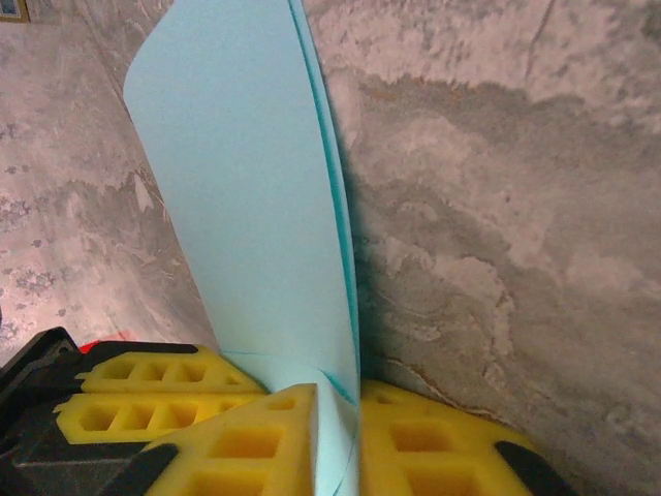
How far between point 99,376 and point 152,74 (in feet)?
0.34

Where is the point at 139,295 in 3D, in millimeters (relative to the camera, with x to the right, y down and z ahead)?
(-118, 29, 248)

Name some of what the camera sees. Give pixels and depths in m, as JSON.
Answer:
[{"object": "paper", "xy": [248, 207], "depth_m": 0.111}]

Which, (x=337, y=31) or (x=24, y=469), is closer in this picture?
(x=337, y=31)

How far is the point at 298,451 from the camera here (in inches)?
2.49

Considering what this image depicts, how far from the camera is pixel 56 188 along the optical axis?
386 millimetres

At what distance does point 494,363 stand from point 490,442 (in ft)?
0.04

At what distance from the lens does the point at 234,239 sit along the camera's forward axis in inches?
4.80

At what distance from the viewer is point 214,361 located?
14.8cm

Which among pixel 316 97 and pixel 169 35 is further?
pixel 169 35

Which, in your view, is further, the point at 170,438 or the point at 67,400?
the point at 67,400

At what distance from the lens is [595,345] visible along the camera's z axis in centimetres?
5.5

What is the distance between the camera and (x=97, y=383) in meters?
0.13

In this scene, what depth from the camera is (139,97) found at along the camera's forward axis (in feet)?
0.47

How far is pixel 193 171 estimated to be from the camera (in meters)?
0.13

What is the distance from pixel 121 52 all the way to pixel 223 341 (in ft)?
0.39

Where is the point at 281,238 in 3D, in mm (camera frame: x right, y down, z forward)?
(-13, -3, 104)
